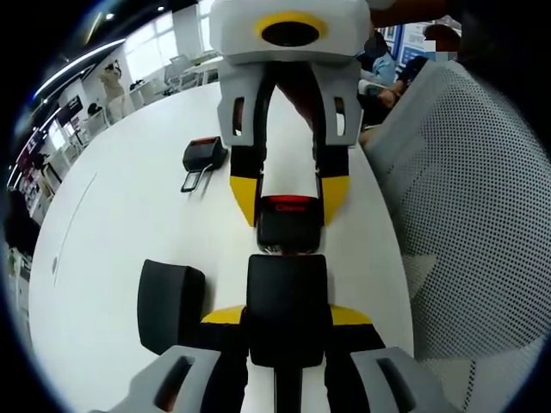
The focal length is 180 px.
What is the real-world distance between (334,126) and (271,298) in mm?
121

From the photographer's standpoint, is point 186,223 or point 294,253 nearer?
point 294,253

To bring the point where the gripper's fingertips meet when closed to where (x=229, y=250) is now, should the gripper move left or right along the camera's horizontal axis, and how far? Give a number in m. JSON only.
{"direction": "left", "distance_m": 0.051}

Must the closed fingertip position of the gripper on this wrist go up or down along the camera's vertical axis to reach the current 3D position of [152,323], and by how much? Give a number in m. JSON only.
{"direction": "down", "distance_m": 0.019}

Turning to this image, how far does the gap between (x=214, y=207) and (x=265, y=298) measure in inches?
4.54

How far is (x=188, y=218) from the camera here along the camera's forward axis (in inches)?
6.92

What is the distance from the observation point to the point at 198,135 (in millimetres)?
266

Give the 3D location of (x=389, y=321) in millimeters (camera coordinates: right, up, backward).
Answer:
(89, -86, -117)

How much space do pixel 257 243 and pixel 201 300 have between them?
0.068 meters

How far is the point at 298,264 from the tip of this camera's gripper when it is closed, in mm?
31

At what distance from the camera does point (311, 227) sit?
0.474 ft

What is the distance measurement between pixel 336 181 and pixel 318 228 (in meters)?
0.040

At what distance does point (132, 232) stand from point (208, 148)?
0.145 m

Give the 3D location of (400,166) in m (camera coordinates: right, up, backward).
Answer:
(0.145, 0.065, -0.187)

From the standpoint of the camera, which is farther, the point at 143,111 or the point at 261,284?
the point at 143,111

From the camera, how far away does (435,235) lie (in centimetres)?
13.9

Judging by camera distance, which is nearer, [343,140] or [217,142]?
[343,140]

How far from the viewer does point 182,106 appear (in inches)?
15.08

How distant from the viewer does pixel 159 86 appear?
2.419 m

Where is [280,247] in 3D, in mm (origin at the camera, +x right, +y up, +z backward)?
(-2, -23, -143)

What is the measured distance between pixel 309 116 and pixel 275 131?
0.435ft

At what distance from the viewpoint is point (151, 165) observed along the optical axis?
23.3cm

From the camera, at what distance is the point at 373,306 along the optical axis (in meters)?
0.125

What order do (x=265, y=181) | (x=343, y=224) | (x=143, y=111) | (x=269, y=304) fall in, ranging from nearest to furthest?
(x=269, y=304) → (x=343, y=224) → (x=265, y=181) → (x=143, y=111)

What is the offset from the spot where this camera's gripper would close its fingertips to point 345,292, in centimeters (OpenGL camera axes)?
(4.7, -0.1, -1.8)

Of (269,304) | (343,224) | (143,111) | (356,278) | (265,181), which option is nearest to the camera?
(269,304)

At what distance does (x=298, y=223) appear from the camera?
0.479ft
